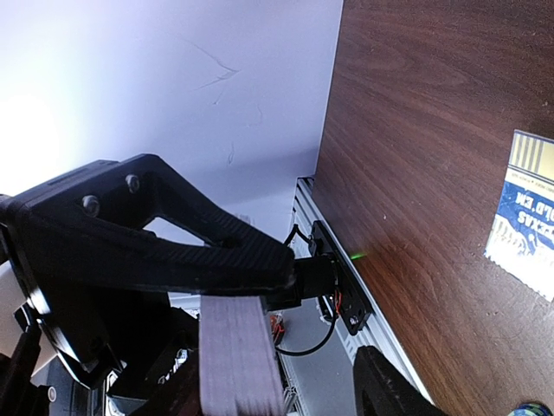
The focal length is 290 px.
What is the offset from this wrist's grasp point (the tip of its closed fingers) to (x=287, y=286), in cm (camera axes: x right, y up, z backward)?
(0.0, 3.2, 1.3)

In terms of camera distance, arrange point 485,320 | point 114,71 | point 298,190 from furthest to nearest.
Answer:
point 298,190, point 114,71, point 485,320

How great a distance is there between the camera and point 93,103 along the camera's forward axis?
1.322ft

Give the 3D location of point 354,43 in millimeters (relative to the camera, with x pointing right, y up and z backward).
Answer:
(98, 218, -347)

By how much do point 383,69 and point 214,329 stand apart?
12.88 inches

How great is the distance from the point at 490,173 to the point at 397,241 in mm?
140

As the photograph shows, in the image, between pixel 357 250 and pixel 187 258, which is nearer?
pixel 187 258

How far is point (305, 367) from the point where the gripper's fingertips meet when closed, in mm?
613

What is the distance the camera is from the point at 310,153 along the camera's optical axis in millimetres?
566

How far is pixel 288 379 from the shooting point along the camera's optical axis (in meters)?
0.758

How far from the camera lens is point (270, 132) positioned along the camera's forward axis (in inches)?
20.45

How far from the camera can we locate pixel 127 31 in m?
0.354

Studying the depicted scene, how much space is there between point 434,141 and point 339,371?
0.395 metres

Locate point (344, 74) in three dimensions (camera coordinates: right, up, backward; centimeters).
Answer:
(8.9, 18.8, -38.4)

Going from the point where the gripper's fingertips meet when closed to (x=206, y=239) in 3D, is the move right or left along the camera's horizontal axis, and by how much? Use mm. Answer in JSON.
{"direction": "left", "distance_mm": 27}

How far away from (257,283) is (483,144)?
0.683ft

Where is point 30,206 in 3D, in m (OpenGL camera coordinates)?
(-0.072, 0.000, -0.063)

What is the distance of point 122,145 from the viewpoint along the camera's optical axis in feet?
1.519

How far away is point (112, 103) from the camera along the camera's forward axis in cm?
41.5

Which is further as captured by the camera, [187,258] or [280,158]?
[280,158]

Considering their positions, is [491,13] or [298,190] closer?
[491,13]

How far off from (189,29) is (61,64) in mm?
222

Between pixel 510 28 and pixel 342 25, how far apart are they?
278 millimetres

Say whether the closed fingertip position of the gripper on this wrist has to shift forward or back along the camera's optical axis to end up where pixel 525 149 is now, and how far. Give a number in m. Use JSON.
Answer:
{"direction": "forward", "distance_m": 0.043}

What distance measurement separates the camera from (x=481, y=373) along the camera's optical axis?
0.180 metres

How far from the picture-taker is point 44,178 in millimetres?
447

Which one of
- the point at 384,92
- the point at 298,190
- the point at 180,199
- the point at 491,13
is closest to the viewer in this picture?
the point at 180,199
